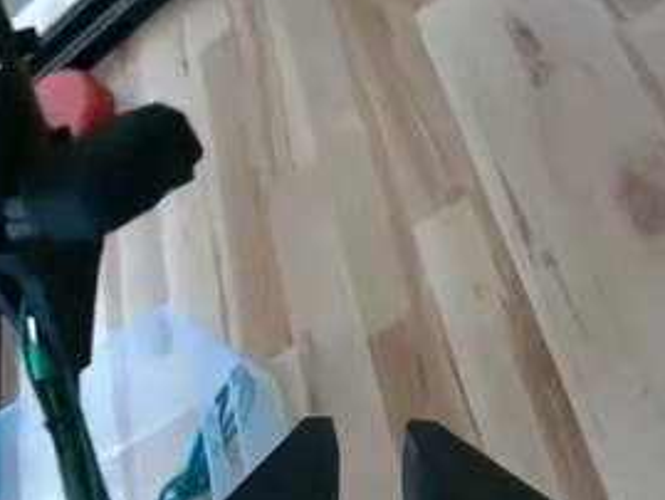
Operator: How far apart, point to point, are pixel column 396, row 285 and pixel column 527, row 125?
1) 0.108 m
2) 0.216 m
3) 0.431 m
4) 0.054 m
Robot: 1
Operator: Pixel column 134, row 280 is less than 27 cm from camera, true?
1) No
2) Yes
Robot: 1
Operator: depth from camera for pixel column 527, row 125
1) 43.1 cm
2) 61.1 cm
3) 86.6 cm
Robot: 1
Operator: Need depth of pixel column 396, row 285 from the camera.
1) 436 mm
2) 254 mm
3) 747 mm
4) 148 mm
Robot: 1
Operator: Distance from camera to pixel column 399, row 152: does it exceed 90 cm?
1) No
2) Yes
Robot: 1
